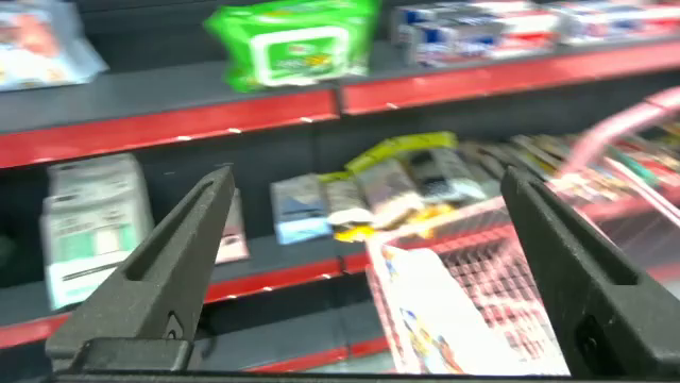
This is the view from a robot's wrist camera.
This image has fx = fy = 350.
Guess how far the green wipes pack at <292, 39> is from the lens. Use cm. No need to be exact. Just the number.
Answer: 44
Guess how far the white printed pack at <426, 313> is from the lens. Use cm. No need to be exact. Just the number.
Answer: 48
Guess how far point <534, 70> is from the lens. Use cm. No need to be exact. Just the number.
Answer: 55
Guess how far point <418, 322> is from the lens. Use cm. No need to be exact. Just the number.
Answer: 48
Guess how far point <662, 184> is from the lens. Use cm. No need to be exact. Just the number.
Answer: 90
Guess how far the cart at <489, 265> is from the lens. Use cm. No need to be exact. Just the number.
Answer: 74
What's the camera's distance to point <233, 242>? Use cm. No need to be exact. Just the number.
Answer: 78
